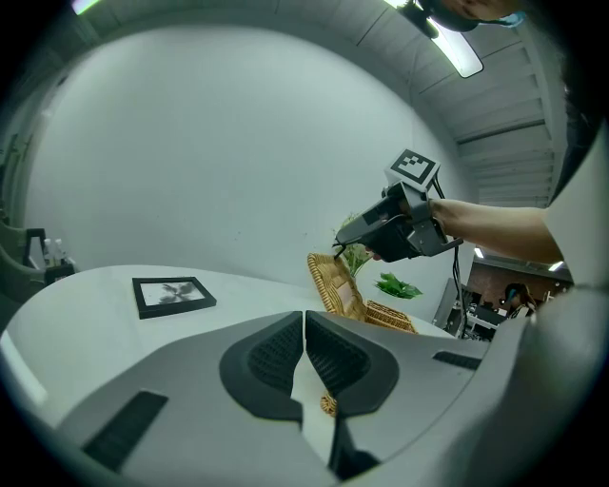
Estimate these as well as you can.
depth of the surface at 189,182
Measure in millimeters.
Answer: Looks like 443 millimeters.
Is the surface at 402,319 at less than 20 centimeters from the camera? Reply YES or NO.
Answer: NO
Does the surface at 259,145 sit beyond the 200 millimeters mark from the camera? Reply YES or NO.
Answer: YES
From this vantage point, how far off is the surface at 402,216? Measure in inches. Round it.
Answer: Somewhere near 7 inches.
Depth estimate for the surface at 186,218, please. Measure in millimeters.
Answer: 455 millimeters.
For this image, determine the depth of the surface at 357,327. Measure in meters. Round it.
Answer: Roughly 0.08 meters.
